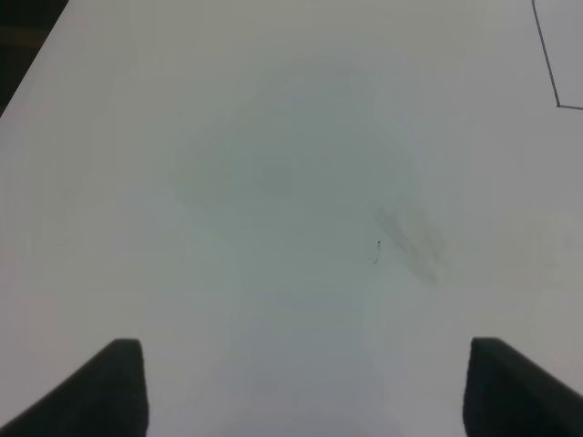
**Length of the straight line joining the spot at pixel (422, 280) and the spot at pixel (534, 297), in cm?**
7.8 cm.

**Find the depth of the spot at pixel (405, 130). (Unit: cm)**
46.5 cm.

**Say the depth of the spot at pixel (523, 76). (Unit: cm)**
50.8 cm.

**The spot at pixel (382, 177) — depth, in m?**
0.437 m.

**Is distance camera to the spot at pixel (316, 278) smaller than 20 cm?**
Nope.

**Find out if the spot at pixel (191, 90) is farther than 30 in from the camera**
Nope.

